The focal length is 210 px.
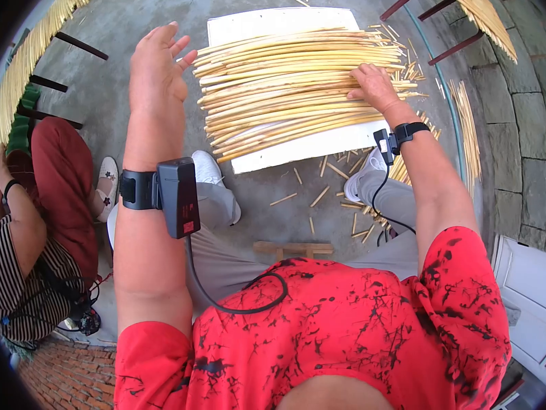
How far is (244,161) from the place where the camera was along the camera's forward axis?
45.0 cm

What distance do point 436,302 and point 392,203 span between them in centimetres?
39.9

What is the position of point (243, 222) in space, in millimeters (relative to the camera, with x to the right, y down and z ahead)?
(-101, 61, 707)

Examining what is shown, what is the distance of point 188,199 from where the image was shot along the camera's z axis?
0.166m

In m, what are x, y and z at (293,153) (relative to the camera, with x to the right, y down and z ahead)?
(0.045, -0.112, 0.450)

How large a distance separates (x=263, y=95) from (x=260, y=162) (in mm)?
146

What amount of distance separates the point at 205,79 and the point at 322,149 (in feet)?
1.012

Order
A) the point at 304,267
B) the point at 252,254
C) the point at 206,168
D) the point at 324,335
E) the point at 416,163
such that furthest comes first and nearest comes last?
1. the point at 252,254
2. the point at 206,168
3. the point at 304,267
4. the point at 416,163
5. the point at 324,335

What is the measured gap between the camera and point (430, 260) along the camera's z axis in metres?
0.197

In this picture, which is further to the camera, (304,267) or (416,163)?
(304,267)

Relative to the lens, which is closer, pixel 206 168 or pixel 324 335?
pixel 324 335

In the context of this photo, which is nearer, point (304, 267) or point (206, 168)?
point (304, 267)

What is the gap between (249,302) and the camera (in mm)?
214

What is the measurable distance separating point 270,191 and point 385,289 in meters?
0.537

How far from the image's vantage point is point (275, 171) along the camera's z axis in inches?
27.08

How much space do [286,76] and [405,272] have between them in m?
0.491

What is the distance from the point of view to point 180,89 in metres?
0.170

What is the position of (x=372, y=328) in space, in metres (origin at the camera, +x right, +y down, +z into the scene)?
(0.100, 0.128, 0.171)

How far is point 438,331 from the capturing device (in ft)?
0.387

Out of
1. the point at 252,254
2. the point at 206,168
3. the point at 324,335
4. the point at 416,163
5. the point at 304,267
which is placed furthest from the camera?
the point at 252,254

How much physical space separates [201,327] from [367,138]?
1.651ft

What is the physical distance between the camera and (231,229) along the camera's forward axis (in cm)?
71.6

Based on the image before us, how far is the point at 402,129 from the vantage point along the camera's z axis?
0.297m
